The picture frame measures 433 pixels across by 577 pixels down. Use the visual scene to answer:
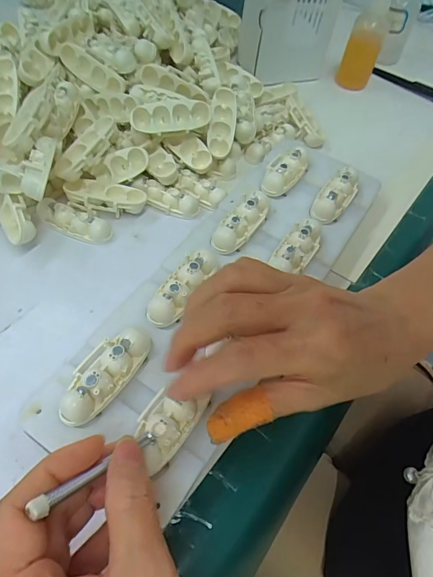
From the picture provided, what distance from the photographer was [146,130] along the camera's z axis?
1.076ft

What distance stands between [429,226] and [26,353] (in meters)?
0.342

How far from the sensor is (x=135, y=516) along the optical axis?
152 mm

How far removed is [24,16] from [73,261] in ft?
0.816

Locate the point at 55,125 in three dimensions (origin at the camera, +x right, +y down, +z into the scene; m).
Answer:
(-0.127, -0.128, 0.318)

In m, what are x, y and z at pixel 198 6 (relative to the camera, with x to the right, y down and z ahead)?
(-0.020, -0.325, 0.464)

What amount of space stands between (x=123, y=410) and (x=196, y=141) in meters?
0.227

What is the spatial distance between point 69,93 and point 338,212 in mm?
243

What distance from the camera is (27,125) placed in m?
0.285

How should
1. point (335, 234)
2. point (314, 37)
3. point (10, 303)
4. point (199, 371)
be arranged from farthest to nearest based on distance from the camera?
point (314, 37) → point (335, 234) → point (10, 303) → point (199, 371)

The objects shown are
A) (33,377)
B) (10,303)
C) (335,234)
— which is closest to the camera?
(33,377)

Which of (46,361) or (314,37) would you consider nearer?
(46,361)

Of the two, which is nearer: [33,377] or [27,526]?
[27,526]

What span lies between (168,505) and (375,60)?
512 mm

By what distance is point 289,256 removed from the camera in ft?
0.904

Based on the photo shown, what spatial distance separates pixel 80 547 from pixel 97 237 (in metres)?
0.204

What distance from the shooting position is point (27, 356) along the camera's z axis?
0.256 m

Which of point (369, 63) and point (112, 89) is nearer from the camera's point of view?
point (112, 89)

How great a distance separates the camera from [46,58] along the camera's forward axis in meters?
0.354

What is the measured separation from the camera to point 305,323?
18.5 centimetres

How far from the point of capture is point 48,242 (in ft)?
1.012

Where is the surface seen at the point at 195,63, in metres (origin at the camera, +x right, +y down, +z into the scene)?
(-0.020, -0.213, 0.381)

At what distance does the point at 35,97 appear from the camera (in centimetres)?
30.5
